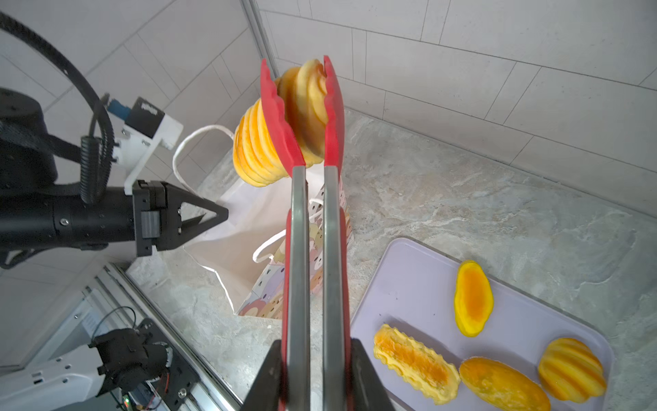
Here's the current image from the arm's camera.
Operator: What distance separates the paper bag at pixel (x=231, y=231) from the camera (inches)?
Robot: 13.6 inches.
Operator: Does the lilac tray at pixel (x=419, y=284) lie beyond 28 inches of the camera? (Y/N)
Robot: N.
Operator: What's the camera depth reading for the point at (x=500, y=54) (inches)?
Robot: 16.1 inches.
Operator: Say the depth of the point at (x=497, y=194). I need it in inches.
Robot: 20.2 inches.
